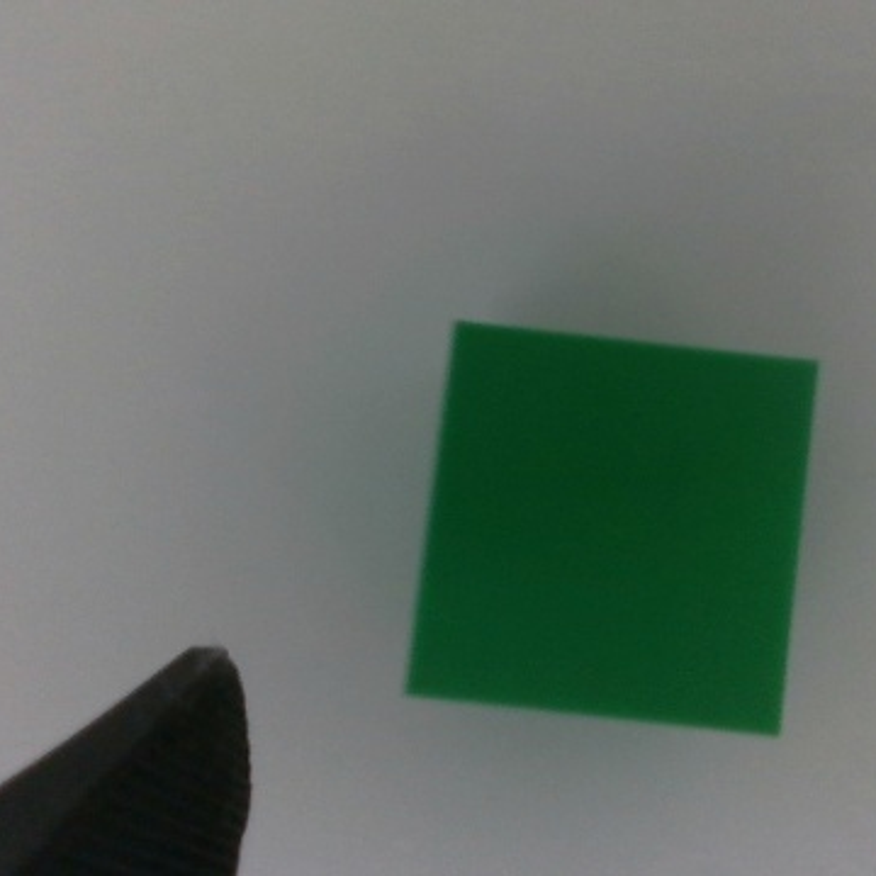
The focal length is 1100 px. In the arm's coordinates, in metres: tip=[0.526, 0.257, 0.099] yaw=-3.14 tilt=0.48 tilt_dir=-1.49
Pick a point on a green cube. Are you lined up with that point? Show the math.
Green cube: at (604, 597)
Where the gripper would land: (579, 702)
Gap right in the image ≈ 0.003 m
Gap up in the image ≈ 0.014 m
Image right, in the arm's axes = (cos(yaw), sin(yaw)) = (cos(-3.14), sin(-3.14)) = (-1.000, -0.002)
Image up, in the arm's axes = (-sin(yaw), cos(yaw)) = (0.002, -1.000)
Move = gap right × image right + gap up × image up = 0.003 × (-1.000, -0.002) + 0.014 × (0.002, -1.000) = (-0.003, -0.014) m
New position = tip + move = (0.526, 0.257) + (-0.003, -0.014) = (0.523, 0.243) m
Length of the move = √((-0.003)² + (-0.014)²) = 0.014 m
Lined up (within 0.02 m)? 0.014 < 0.02, so yes
